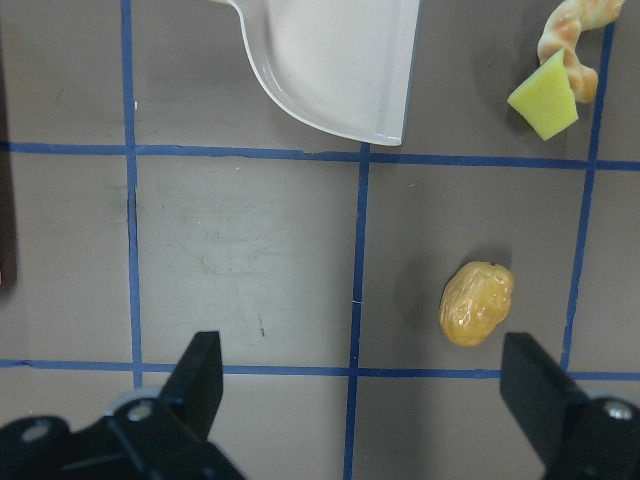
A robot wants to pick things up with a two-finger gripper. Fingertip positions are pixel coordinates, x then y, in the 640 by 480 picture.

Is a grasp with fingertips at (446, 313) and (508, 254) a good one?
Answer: No

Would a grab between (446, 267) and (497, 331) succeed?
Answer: Yes

